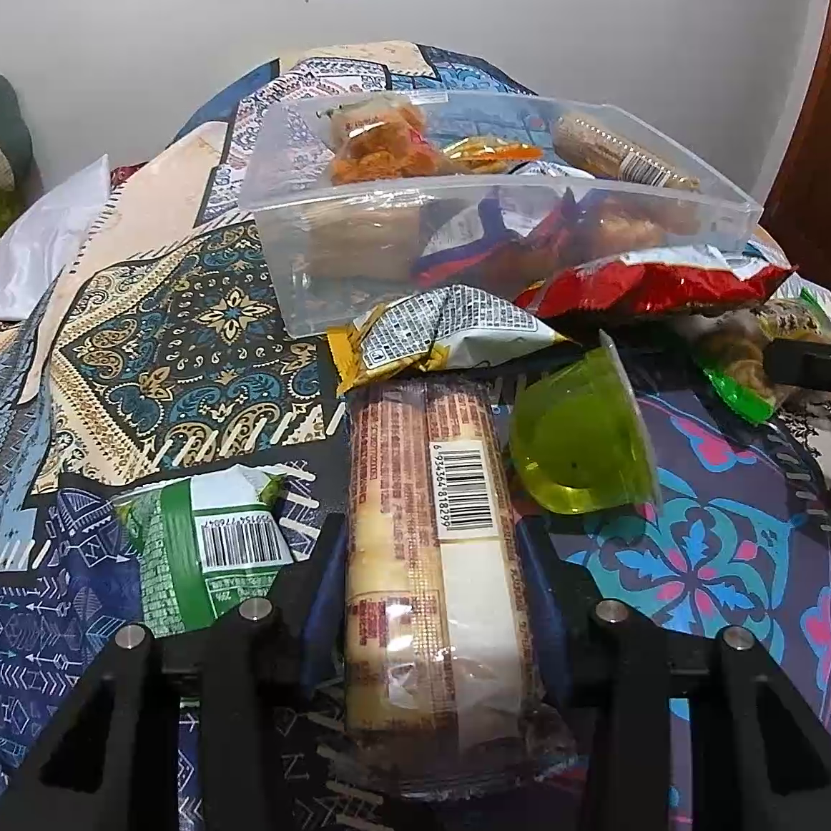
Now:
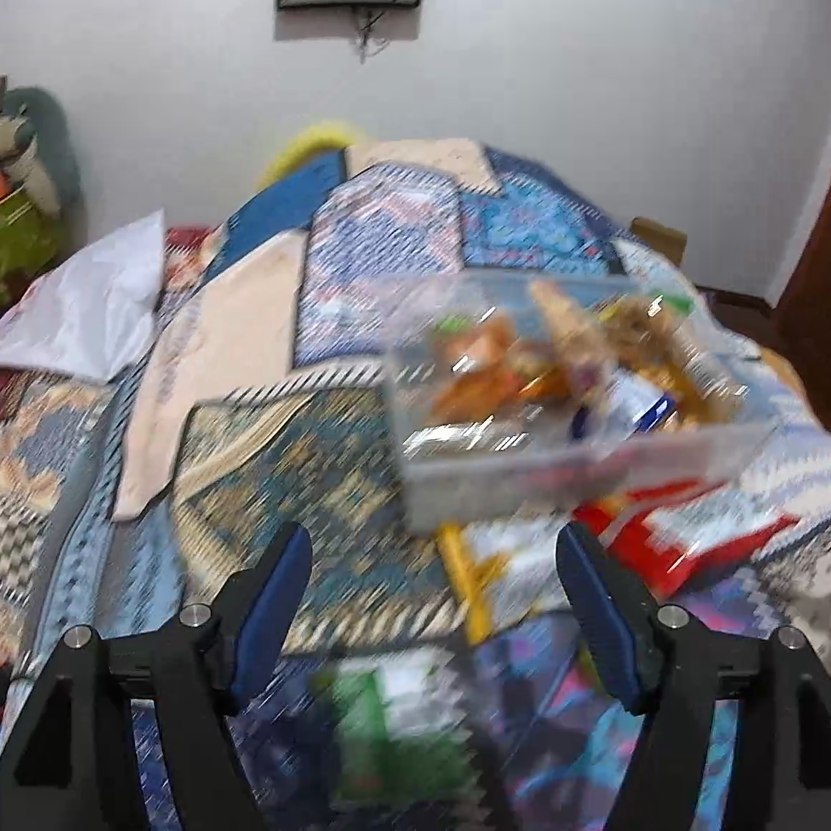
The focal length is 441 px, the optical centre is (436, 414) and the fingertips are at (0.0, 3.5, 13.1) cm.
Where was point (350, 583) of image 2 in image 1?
[210, 396]
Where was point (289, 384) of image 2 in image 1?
[190, 236]
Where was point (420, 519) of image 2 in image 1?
[301, 325]
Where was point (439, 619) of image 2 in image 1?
[308, 425]
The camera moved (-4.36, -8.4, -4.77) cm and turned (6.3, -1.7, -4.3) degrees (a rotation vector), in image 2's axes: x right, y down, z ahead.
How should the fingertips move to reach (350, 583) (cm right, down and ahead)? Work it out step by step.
Same point in image 1: (210, 396)
Lens distortion: too large to triangulate
Estimated depth ≈ 21.5 cm
Right of the camera ≈ -4.5 cm
Down from the camera ≈ 8.8 cm
Offset = (right, down, depth) - fingertips = (-4.5, 8.8, 21.5) - (0.0, 3.5, 13.1) = (-4.5, 5.3, 8.4) cm
Is that point where the fingertips would close? no
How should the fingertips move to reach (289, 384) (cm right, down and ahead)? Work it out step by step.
Same point in image 1: (190, 236)
Lens distortion: too large to triangulate
Estimated depth ≈ 31.3 cm
Right of the camera ≈ -10.9 cm
Down from the camera ≈ -2.2 cm
Offset = (right, down, depth) - fingertips = (-10.9, -2.2, 31.3) - (0.0, 3.5, 13.1) = (-10.9, -5.7, 18.2) cm
Is that point where the fingertips would close? no
